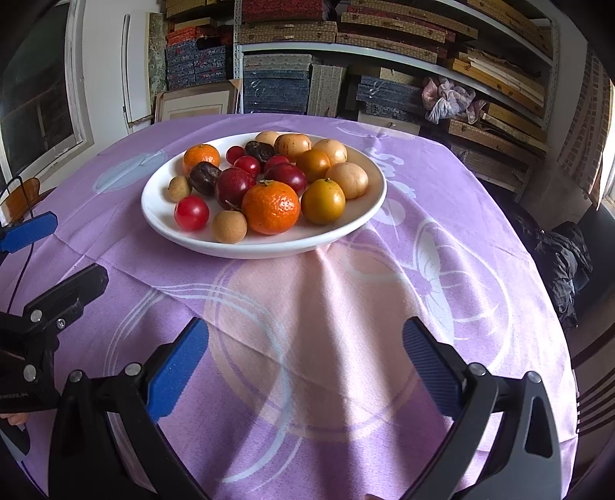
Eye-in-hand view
narrower than 7cm, the orange fruit near (270, 207)?
yes

Which sits further from the lens, the orange fruit near (270, 207) or the white plate?
the white plate

What is the Euclidean distance between the orange fruit near (270, 207) and the white plate near (154, 195)?
13.9cm

